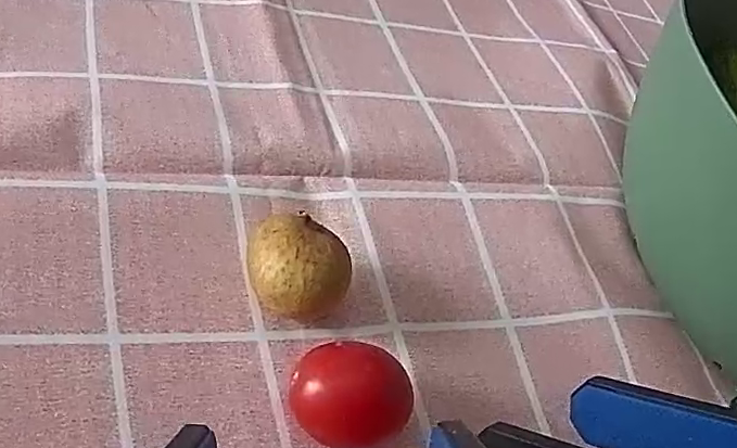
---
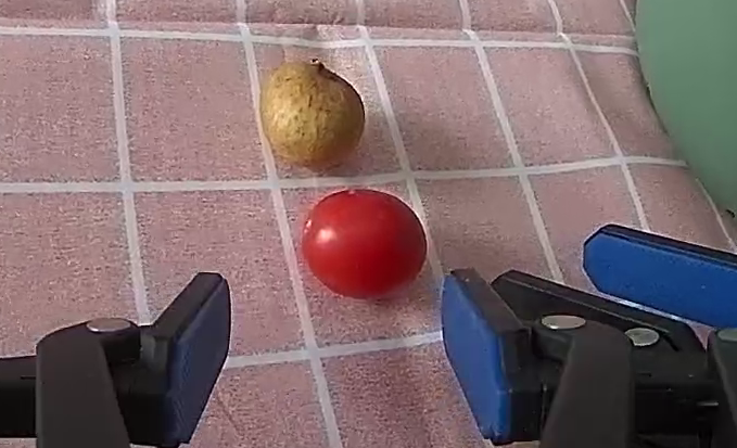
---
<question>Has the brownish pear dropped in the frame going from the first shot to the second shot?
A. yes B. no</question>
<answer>B</answer>
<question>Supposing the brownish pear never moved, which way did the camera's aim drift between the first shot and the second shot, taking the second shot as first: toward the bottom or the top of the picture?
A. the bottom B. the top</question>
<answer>B</answer>
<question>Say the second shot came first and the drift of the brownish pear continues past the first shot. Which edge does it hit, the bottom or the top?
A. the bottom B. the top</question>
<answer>A</answer>
